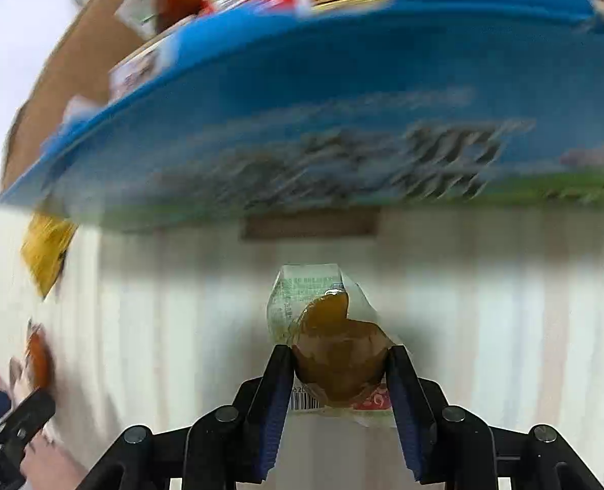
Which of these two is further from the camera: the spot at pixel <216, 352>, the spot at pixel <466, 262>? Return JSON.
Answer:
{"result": "spot at pixel <216, 352>"}
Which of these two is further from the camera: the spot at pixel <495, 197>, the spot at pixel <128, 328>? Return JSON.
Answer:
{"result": "spot at pixel <128, 328>"}
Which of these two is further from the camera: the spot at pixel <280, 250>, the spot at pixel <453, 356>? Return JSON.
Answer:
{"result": "spot at pixel <280, 250>"}
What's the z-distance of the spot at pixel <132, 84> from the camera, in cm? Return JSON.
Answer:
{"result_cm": 13.9}
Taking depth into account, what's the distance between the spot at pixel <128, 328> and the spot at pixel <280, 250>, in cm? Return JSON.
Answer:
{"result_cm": 12.1}
